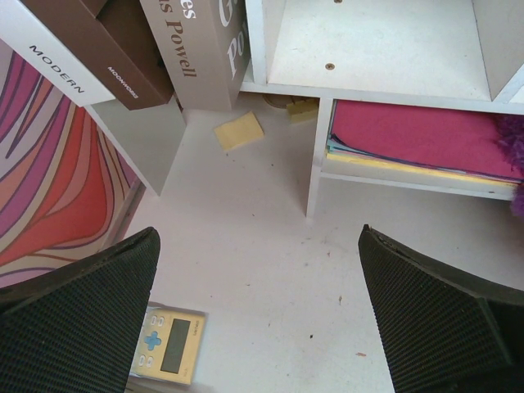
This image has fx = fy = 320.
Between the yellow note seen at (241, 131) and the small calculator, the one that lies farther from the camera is the yellow note.
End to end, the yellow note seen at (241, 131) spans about 7.5 cm.
